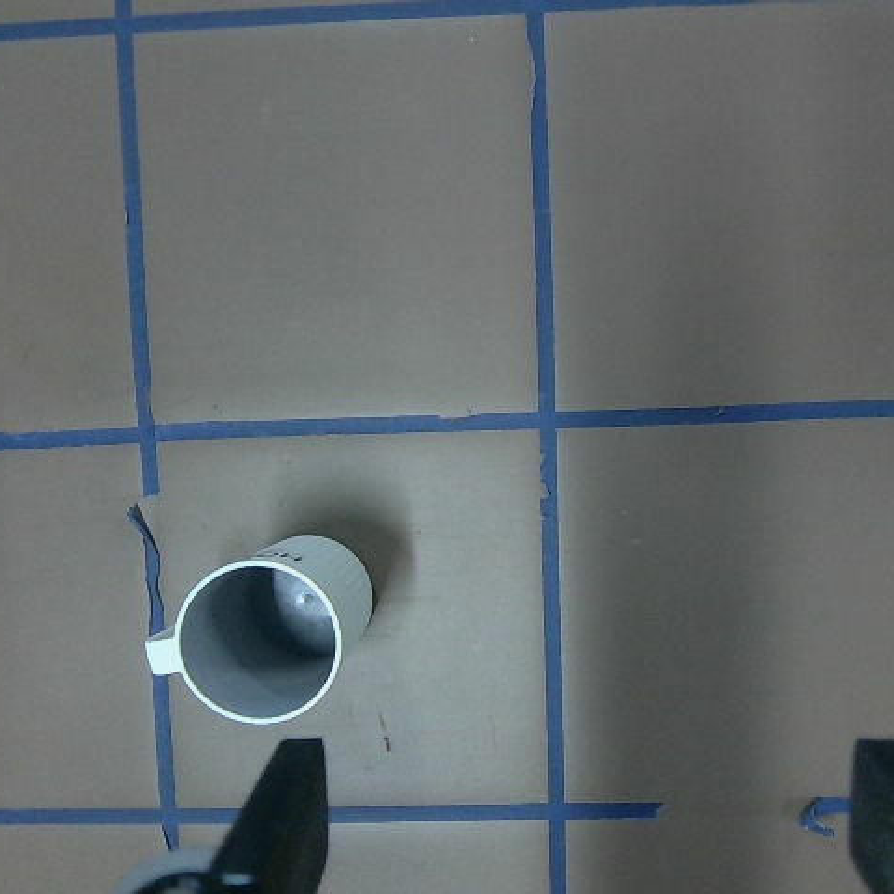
fingers to the cup near (263, 632) how far
=> 391 mm
